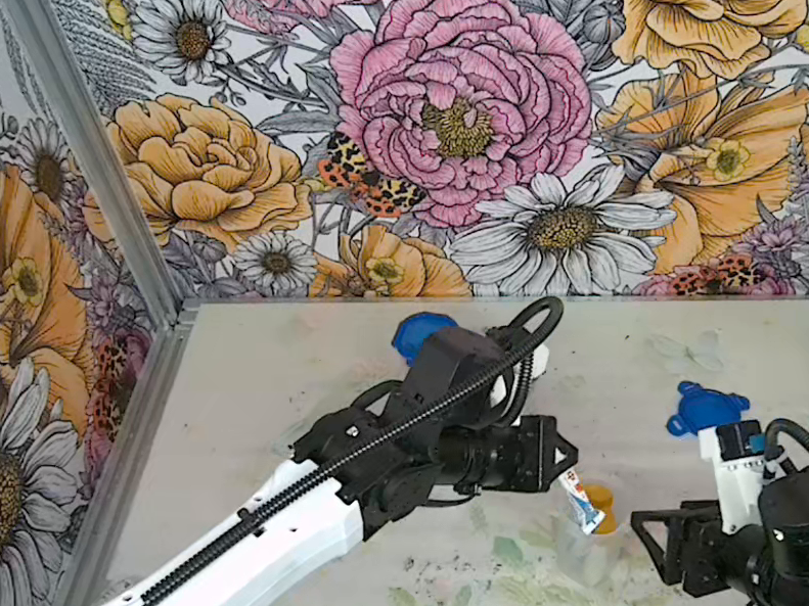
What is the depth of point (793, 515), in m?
0.548
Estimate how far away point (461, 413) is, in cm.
59.1
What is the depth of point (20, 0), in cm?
87.4
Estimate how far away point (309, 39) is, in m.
0.944
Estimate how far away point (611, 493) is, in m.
0.875
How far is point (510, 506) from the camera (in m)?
1.009
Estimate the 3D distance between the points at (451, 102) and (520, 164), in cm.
13.1
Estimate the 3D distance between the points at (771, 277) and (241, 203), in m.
0.830
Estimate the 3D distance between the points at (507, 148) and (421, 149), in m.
0.118
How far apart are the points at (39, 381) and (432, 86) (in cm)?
60.4
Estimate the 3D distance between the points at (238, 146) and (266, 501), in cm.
72.0
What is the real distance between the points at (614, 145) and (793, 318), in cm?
43.1
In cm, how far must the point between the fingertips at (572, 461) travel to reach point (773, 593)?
22.2
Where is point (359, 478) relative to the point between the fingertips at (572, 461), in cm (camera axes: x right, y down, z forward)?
-16.1, -1.5, -23.1
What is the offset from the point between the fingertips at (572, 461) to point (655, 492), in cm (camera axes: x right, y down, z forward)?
13.0, 7.0, 26.6
